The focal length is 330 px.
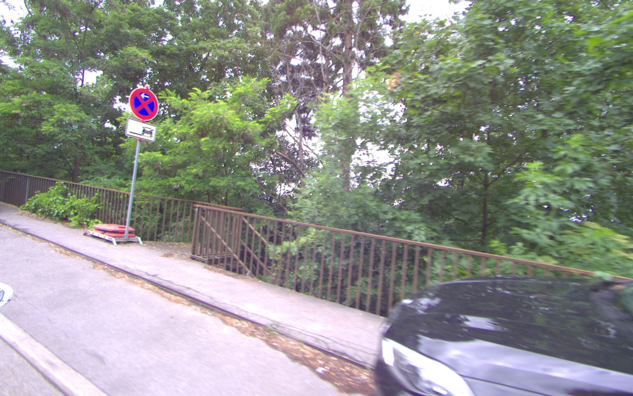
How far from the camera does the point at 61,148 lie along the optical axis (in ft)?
32.3

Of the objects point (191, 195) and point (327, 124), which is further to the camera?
point (191, 195)

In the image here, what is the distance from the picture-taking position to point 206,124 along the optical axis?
7310mm

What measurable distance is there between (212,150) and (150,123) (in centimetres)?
130

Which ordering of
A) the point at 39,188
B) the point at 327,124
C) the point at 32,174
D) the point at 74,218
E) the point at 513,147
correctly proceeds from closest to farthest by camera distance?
the point at 327,124 < the point at 513,147 < the point at 74,218 < the point at 39,188 < the point at 32,174

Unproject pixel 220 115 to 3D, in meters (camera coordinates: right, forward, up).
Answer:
(-2.12, 7.09, 1.91)

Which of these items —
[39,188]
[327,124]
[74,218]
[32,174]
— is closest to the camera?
[327,124]

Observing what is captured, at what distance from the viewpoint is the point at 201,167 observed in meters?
7.73

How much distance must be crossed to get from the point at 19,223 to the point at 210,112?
486 centimetres

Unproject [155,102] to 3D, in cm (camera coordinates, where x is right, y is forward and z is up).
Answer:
(-324, 648, 200)

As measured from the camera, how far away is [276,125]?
843 cm

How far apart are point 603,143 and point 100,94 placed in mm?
12718

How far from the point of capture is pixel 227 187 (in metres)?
7.61

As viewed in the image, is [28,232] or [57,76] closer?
[28,232]

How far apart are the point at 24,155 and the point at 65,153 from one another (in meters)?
5.62

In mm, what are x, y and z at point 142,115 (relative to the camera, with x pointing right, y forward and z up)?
(-3390, 6301, 1690)

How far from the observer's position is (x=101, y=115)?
12.4m

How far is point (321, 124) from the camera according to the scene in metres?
5.05

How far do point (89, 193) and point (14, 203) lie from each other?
431 cm

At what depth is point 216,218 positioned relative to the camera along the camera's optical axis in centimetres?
647

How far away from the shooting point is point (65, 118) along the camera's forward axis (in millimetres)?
9098

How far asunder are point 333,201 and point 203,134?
4115mm

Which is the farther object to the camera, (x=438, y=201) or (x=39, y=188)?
(x=39, y=188)
